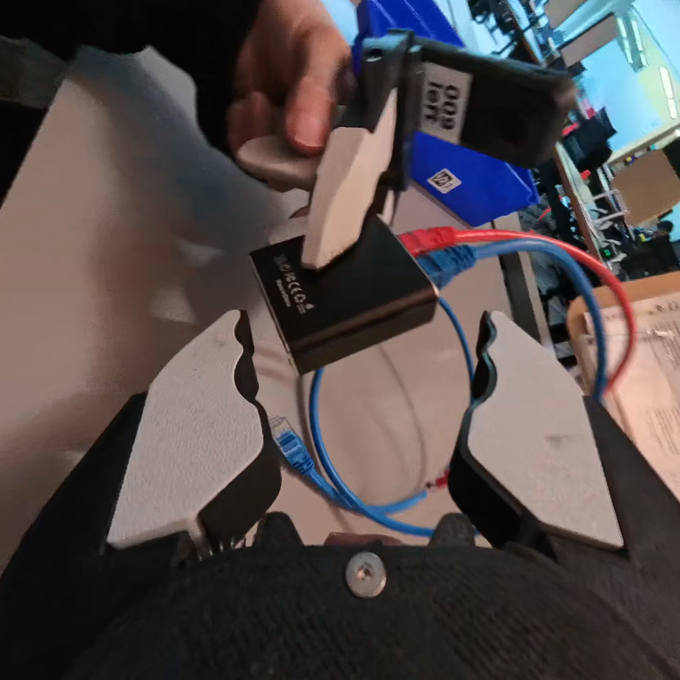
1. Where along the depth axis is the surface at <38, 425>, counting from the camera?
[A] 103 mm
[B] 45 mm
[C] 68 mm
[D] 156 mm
[D] 156 mm
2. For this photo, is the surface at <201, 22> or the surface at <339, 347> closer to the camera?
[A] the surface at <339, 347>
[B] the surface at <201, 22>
[A] the surface at <339, 347>
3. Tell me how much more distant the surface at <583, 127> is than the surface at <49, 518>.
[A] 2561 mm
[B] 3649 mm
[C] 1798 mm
[B] 3649 mm
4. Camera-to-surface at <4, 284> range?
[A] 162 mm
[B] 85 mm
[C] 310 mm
[A] 162 mm
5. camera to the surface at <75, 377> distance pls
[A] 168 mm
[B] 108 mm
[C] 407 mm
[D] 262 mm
[A] 168 mm
